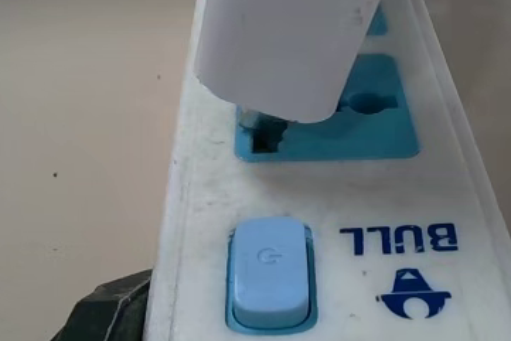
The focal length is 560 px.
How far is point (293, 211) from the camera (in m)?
0.090
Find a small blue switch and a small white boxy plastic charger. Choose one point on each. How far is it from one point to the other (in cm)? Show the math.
Small blue switch: pixel (269, 252), depth ≈ 8.1 cm
Small white boxy plastic charger: pixel (341, 323), depth ≈ 7.6 cm
Difference across the image ≈ 1.4 cm
Depth difference = 8.1 − 7.6 = 0.5 cm
Straight-line distance = √(difference across the image² + depth difference²) = √(1.4² + 0.5²) = 1.5 cm
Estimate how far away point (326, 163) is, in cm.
9.6
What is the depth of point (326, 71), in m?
0.083
